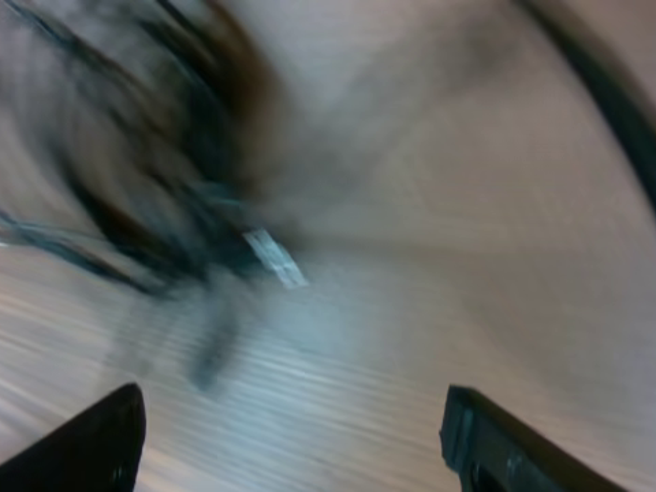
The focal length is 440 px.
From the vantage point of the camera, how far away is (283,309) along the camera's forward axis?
194 mm

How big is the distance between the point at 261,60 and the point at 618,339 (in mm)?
153

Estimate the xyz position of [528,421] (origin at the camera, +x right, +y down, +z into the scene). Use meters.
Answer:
(0.073, 0.064, 0.166)

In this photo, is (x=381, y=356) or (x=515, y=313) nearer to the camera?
(x=515, y=313)

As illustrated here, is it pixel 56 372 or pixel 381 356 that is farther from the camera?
pixel 56 372

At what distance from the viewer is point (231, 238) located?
0.634 feet

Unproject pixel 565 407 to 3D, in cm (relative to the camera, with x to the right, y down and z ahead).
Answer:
(8.2, 5.6, 15.9)

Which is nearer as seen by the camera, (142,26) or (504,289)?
(504,289)

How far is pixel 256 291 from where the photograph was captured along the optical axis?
19.7cm

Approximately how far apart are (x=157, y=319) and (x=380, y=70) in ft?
0.54

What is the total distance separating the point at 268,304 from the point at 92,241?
0.360 feet

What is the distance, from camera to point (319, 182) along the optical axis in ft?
0.55

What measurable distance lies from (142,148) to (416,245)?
5.10 inches

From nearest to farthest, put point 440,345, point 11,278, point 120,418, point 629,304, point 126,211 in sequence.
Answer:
point 120,418
point 629,304
point 440,345
point 126,211
point 11,278

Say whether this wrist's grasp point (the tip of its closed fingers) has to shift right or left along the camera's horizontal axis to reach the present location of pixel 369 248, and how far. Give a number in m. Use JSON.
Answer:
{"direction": "right", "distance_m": 0.022}

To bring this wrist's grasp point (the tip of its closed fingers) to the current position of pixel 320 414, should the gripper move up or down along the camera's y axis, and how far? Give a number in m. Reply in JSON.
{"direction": "down", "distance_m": 0.043}

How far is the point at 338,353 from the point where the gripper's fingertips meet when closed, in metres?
0.10

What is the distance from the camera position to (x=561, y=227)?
5.58 inches

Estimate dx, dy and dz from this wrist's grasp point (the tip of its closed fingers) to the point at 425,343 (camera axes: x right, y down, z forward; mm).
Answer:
(43, 3, 77)

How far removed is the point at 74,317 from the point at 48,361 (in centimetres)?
5.6

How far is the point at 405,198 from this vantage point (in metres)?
0.16

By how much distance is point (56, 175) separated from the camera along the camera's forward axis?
0.23 m

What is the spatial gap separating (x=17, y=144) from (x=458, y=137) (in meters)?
0.23

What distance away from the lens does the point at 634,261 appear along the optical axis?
0.14m

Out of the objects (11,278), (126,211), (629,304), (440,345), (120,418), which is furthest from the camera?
(11,278)

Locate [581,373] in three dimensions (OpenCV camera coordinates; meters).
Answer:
(0.085, 0.043, 0.153)

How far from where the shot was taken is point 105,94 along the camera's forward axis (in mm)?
196
